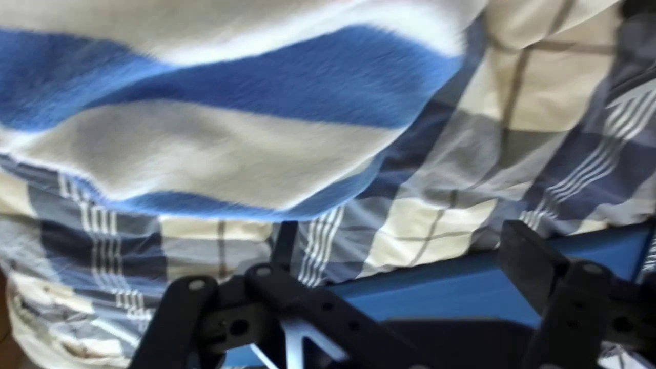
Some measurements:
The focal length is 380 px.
Which sits in front relative to the camera, the towel located at x=286, y=87 or the spot at x=508, y=293? Reply in plain English.
Answer:
I'd say the towel located at x=286, y=87.
Where along the depth axis is the spot at x=444, y=236, counting from the camera? Reply in plain English.
Answer:
Around 537 millimetres.
What is the depth value of the spot at x=357, y=77? Reply in plain English.
Answer:
The camera is 240 millimetres from the spot at x=357, y=77.
